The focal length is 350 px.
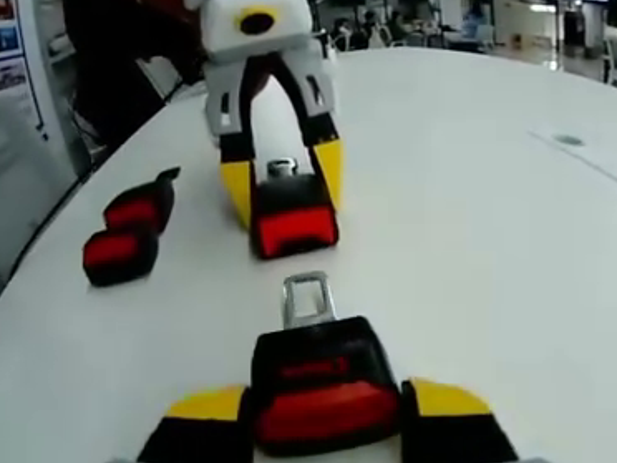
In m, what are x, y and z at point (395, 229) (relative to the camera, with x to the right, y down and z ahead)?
(0.056, -0.001, 0.219)

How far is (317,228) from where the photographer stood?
20.1 cm

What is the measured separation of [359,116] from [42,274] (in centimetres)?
42.0

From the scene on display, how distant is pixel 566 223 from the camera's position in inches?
7.54

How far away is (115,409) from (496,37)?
6361 mm

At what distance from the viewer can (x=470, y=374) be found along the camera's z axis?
0.405 feet

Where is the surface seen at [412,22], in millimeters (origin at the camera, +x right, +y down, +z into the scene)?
(1703, -3476, 4894)

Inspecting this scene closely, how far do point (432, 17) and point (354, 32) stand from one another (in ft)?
4.51

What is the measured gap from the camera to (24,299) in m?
0.21

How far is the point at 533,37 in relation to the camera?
13.940 ft

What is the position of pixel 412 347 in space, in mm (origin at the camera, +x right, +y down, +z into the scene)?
(45, 50, 141)

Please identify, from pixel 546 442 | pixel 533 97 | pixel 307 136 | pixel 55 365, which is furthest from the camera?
pixel 533 97

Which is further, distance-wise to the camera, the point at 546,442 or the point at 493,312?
the point at 493,312

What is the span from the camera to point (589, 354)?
0.11m

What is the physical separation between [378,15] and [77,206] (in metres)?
6.15

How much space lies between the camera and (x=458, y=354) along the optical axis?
0.436 feet

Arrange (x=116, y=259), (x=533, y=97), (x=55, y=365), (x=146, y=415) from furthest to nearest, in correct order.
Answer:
(x=533, y=97) > (x=116, y=259) > (x=55, y=365) > (x=146, y=415)

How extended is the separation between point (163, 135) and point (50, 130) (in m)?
1.98

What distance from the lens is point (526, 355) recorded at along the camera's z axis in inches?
4.82

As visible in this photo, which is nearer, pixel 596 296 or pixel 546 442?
pixel 546 442

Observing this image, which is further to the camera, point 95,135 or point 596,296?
point 95,135

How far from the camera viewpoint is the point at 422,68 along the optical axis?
2.727 feet

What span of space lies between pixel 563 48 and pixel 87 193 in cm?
652.3
